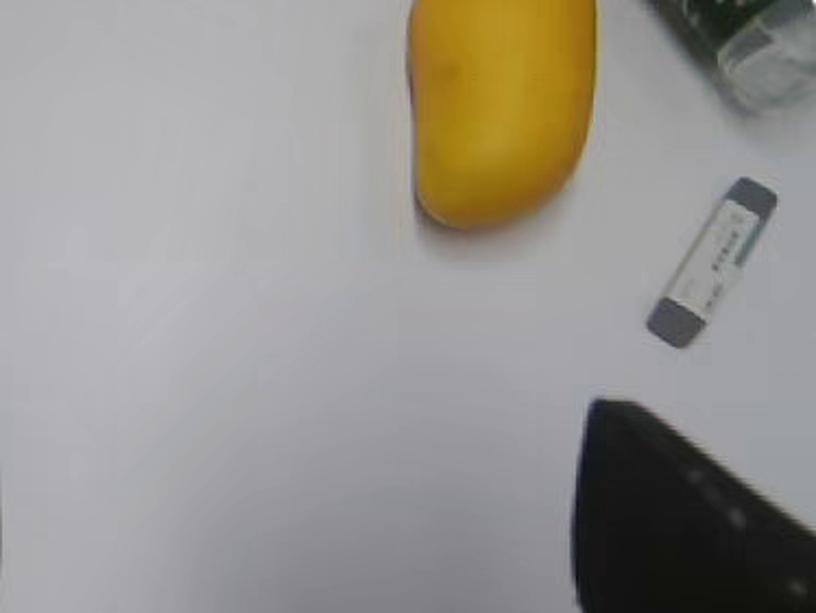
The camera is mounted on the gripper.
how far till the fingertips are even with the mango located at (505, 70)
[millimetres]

244 millimetres

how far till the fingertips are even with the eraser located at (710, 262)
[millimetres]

240 millimetres

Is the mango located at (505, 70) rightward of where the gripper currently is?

Yes

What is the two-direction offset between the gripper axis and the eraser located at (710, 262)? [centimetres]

Right: 15.2 centimetres / down: 8.2 centimetres

